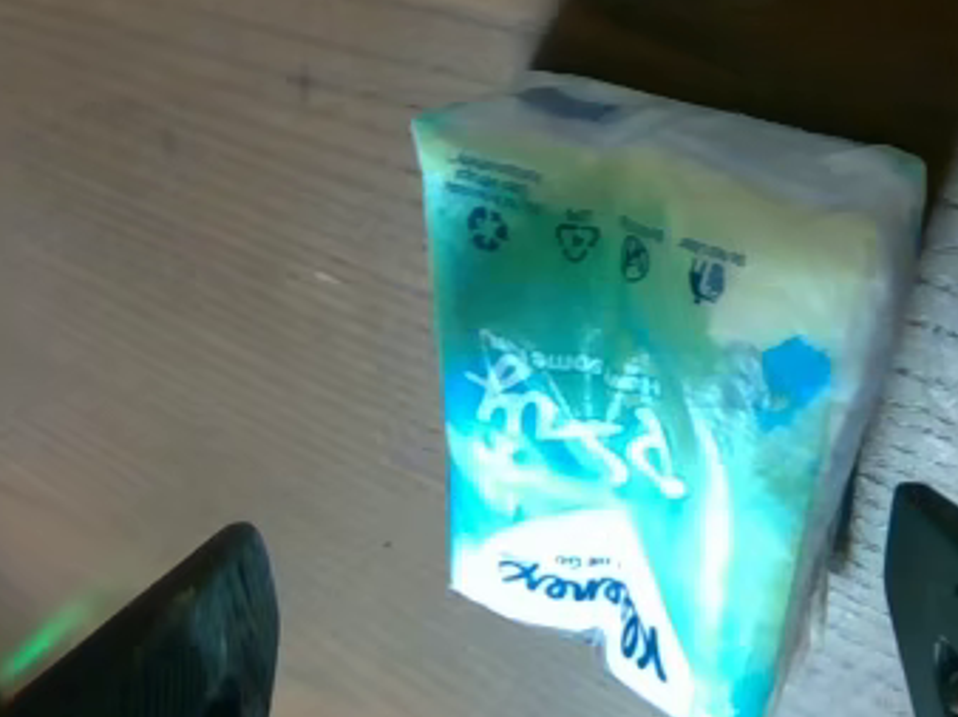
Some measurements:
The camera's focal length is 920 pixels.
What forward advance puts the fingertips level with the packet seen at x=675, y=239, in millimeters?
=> The packet seen at x=675, y=239: 8 mm.
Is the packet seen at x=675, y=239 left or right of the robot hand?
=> Hmm, right.
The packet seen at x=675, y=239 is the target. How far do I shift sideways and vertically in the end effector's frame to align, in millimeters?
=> Shift 12 mm to the right and 35 mm up.
